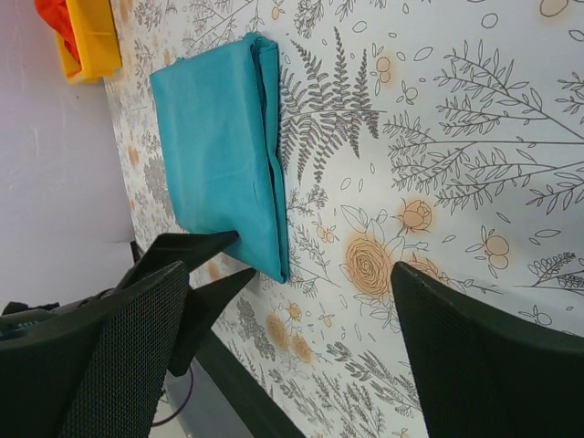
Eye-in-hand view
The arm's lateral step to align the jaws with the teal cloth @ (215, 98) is 3in to the left.
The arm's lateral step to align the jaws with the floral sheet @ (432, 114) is 3in to the right.
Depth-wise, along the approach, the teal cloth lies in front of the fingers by 8in.
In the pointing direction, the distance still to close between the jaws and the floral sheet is 3in.
